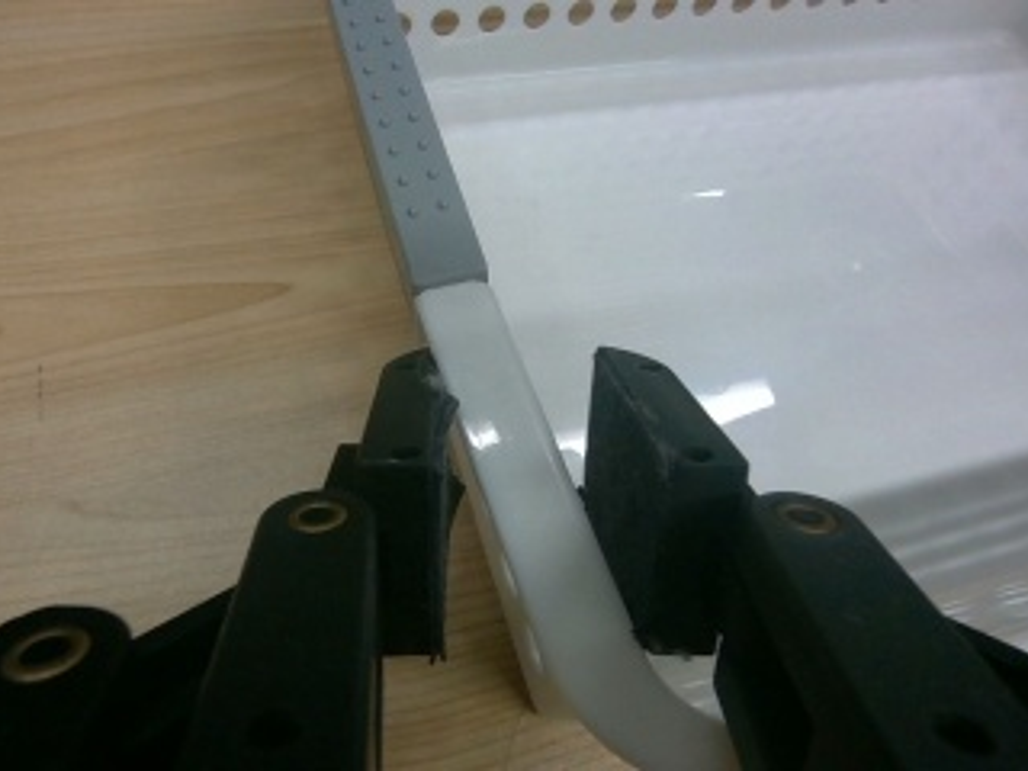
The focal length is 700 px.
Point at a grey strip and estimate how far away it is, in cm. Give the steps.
Position in the image: (419, 159)
Edge pixels: (369, 153), (439, 130)
Span in the image = sqrt((439 - 369)**2 + (153 - 130)**2) = 74 px
Real span ~ 1.4 cm
Distance = focal length * real span / span in the image = 700 * 1.4 / 74 = 13.2 cm
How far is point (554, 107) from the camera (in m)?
0.23
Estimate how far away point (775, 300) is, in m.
0.20
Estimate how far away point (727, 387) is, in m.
0.19
